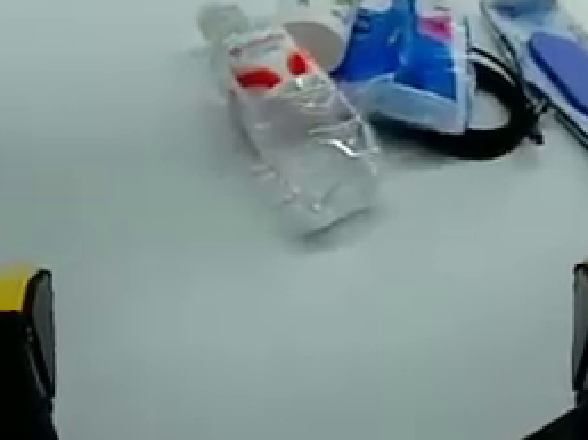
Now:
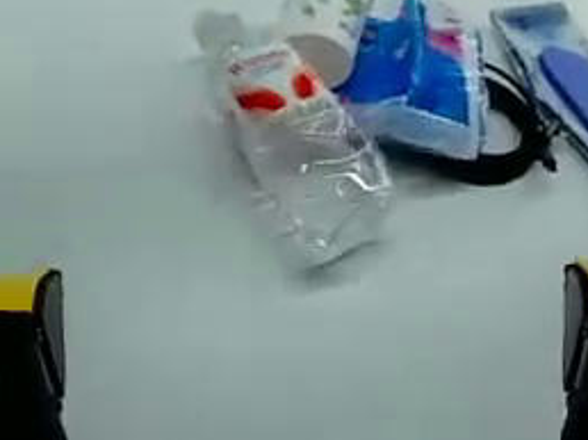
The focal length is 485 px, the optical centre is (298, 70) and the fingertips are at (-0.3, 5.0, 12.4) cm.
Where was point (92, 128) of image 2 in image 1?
[101, 114]
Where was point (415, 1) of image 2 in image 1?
out of view
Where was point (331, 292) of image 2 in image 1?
[327, 256]
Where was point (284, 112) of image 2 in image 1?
[281, 88]
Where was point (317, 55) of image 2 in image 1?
[312, 40]
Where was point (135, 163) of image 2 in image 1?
[142, 143]
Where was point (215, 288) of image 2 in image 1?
[217, 253]
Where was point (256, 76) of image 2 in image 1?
[254, 57]
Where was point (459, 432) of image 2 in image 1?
[453, 388]
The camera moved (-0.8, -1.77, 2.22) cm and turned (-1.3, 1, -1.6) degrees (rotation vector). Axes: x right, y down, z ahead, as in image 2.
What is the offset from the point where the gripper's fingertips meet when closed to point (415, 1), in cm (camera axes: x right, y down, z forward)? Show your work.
In image 1: out of view, so can't triangulate
Depth by eye ≈ 34.5 cm
Right of the camera ≈ 8.6 cm
Down from the camera ≈ -5.0 cm
Offset = (right, down, depth) - fingertips = (8.6, -5.0, 34.5) - (-0.3, 5.0, 12.4) = (8.9, -10.0, 22.1) cm
Between the fingers? no
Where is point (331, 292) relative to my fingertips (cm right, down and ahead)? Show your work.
In image 1: (327, 256)
Lens distortion: too large to triangulate
Depth by eye ≈ 22.6 cm
Right of the camera ≈ 1.7 cm
Down from the camera ≈ 11.2 cm
Offset = (right, down, depth) - fingertips = (1.7, 11.2, 22.6) - (-0.3, 5.0, 12.4) = (2.0, 6.2, 10.2) cm
Between the fingers? no
